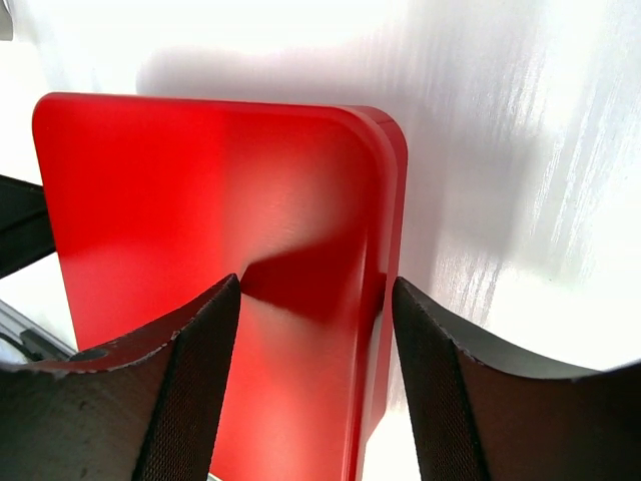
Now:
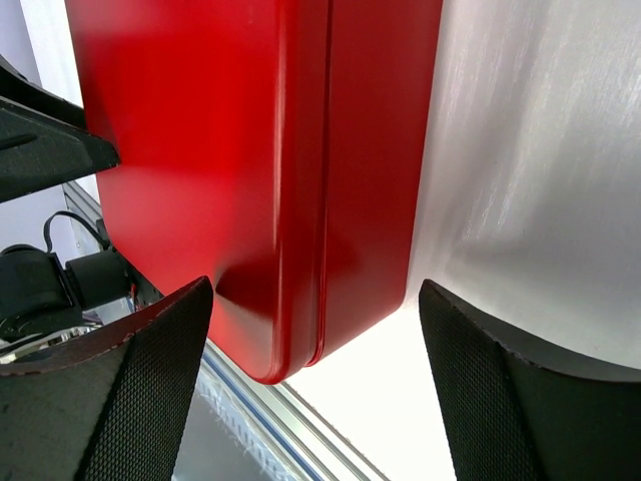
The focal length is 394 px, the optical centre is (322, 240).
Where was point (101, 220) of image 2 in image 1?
[26, 333]
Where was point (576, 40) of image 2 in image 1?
[506, 266]
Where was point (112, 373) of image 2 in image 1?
on the gripper
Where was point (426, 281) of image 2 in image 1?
on the gripper
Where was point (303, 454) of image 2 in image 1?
out of view
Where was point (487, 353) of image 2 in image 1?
on the gripper
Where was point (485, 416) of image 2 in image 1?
on the gripper
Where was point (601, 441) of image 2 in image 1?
on the gripper
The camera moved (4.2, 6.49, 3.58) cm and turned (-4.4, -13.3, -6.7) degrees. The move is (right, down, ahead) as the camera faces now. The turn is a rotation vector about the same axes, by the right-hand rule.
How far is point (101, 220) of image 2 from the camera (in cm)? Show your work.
Same point in image 1: (26, 333)
Lens distortion: small
Corrected for the turn = (26, 333) rotated by (4.4, 13.3, 6.7) degrees = (146, 266)
Parallax in y = 266 − 220 = 46 px
Pixels from centre = 266 − 240 = 26 px
Depth = (focal length × move down − pixels from centre × move ahead) / parallax = (394 × 6.49 − 26 × 3.58) / 46 = (2557.06 − 93.08) / 46 = 2463.98 / 46 = 53.6 cm
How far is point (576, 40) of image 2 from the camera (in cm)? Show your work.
Same point in image 1: (506, 266)
Lens distortion: small
Corrected for the turn = (506, 266) rotated by (4.4, 13.3, 6.7) degrees = (629, 268)
Parallax in y = 268 − 40 = 228 px
Pixels from centre = 268 − 240 = 28 px
Depth = (focal length × move down − pixels from centre × move ahead) / parallax = (394 × 6.49 − 28 × 3.58) / 228 = (2557.06 − 100.24) / 228 = 2456.82 / 228 = 10.8 cm
